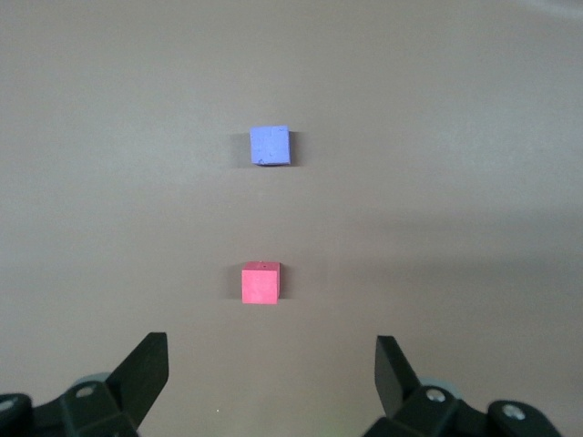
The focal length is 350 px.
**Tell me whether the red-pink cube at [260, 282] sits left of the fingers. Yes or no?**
yes

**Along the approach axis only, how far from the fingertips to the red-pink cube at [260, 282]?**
~16.9 in

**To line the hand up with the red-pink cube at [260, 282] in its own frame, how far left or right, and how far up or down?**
1.8 in to the left, then 3.1 in down

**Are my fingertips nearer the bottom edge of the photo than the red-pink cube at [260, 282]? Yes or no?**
yes

